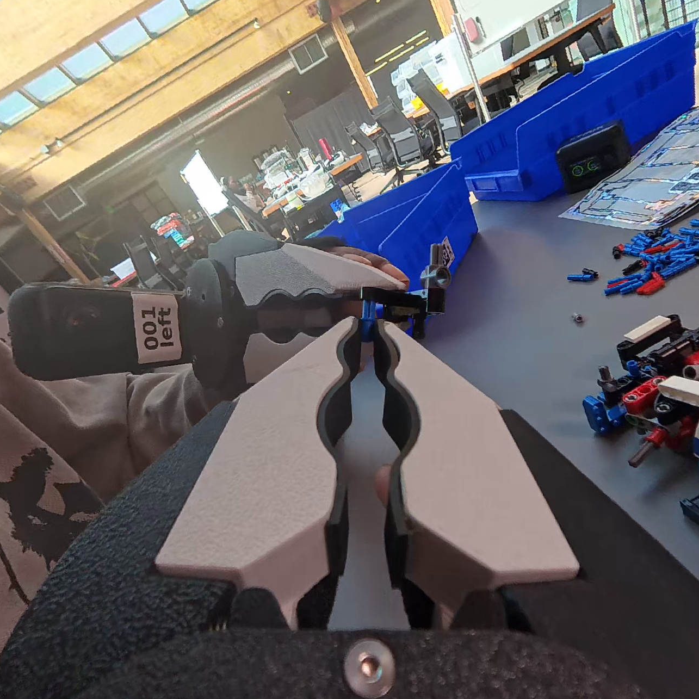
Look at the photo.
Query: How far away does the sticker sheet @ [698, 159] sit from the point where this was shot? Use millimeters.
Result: 409 millimeters
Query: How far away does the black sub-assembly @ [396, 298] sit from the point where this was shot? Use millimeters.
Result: 154 millimeters
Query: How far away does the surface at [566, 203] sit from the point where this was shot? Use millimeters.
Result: 545 millimeters
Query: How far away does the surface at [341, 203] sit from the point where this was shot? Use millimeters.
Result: 2773 millimeters
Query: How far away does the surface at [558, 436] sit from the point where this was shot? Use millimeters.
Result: 247 millimeters
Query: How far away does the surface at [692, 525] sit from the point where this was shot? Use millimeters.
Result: 172 millimeters
